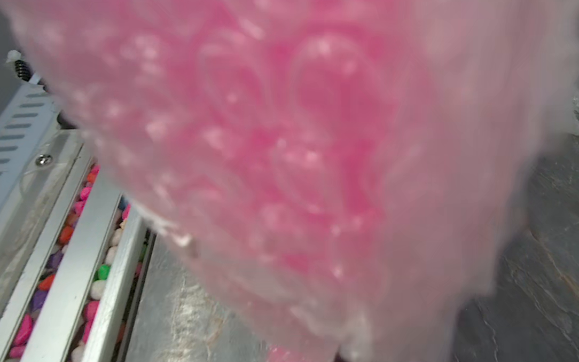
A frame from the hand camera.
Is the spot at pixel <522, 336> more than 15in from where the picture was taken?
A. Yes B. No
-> B. No
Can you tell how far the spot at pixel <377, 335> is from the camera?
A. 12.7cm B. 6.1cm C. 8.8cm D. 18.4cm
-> B. 6.1cm
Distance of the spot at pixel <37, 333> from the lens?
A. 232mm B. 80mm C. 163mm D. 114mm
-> A. 232mm
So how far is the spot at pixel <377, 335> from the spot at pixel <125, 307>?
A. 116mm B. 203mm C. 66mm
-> B. 203mm
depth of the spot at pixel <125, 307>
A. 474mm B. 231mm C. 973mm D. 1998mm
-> B. 231mm
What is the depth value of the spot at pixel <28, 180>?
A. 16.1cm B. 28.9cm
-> B. 28.9cm
